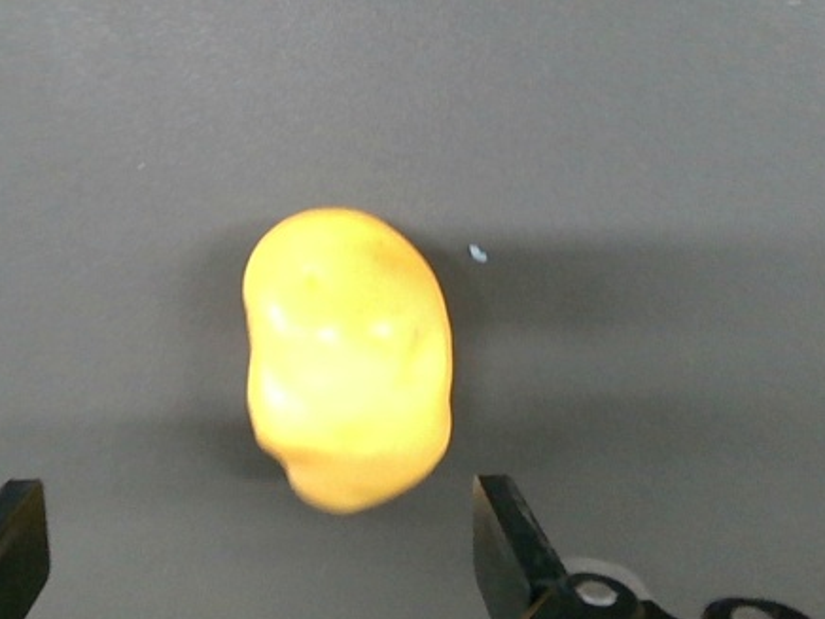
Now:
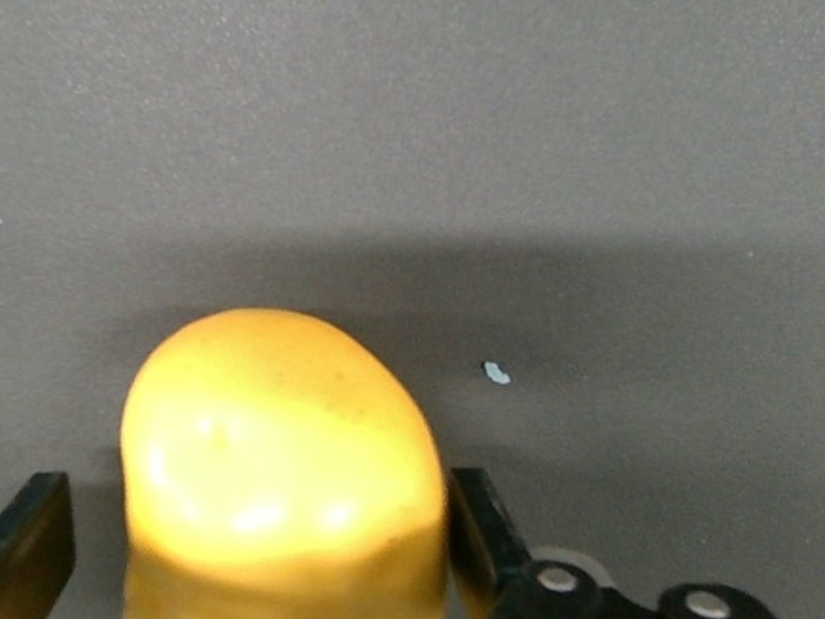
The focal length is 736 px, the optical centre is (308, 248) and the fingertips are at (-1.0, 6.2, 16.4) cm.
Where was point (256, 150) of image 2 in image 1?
[312, 112]
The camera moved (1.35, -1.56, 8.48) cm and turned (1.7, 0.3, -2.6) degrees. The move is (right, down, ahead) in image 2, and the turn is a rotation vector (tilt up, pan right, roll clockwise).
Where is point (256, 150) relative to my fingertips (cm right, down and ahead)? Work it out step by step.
Match in image 1: (312, 112)
Lens distortion: small
Without the rotation = (312, 112) rotated by (-1.7, -0.3, 2.6) degrees = (314, 135)
Parallax in x = 314 - 256 = 58 px
Pixels from centre = 314 - 308 = 6 px
Depth = (focal length · move right - pixels from centre · move ahead) / parallax = (736 · 1.35 - 6 · 8.48) / 58 = (993.6 - 50.88) / 58 = 942.72 / 58 = 16.3 cm
Right of the camera = (x - centre x) · depth / focal length = (256 - 308) · 16.3 / 736 = -1.2 cm
Down from the camera = (y - centre y) · depth / focal length = (150 - 248) · 16.3 / 736 = -2.2 cm
From the fingertips = (right, down, depth) - fingertips = (-1.2, -2.2, 16.3) - (-1.0, 6.2, 16.4) = (-0.2, -8.4, -0.1) cm
Would closing now pinch that exact spot? no
